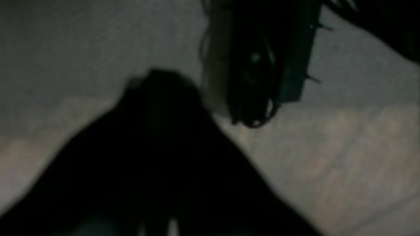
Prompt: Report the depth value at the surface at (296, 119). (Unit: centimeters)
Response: 76.7 centimeters

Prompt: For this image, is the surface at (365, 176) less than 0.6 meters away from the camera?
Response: nope

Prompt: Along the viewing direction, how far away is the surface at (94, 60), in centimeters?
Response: 63.8 centimeters

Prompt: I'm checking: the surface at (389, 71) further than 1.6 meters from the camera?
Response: nope

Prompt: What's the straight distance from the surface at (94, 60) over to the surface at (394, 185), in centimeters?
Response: 67.3 centimeters

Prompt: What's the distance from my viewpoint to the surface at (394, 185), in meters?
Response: 0.908 meters

